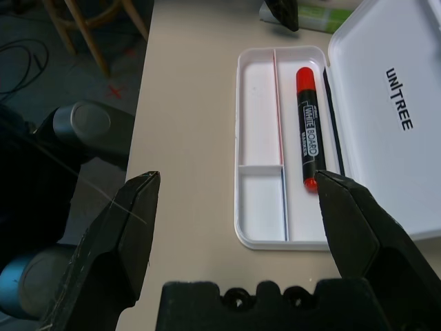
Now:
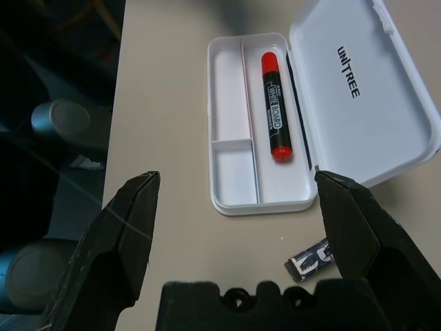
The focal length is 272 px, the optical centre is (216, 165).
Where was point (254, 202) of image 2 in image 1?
[282, 239]
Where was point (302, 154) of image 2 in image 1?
hidden
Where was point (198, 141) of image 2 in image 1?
[223, 163]
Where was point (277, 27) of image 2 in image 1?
[315, 40]
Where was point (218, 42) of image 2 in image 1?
[250, 53]
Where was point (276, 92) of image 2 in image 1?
[313, 114]
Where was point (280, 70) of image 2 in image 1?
[316, 89]
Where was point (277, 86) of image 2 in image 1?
[314, 107]
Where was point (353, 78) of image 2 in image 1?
[404, 107]
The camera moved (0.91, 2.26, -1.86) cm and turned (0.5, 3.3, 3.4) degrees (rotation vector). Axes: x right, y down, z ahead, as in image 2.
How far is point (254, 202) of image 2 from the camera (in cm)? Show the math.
Same point in image 1: (282, 239)
Lens distortion: small
Corrected for the turn = (282, 239) rotated by (-0.5, -3.3, -3.4) degrees = (270, 237)
Disparity in y = 237 - 202 = 35 px
Pixels from centre = 237 - 165 = 72 px
Depth = (focal length · move down - pixels from centre · move ahead) / disparity = (272 · 2.26 - 72 · (-1.86)) / 35 = (614.72 - (-133.92)) / 35 = 748.64 / 35 = 21.4 cm
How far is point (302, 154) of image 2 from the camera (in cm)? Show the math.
Same point in image 1: hidden, so can't triangulate
Depth by eye ≈ 23.3 cm
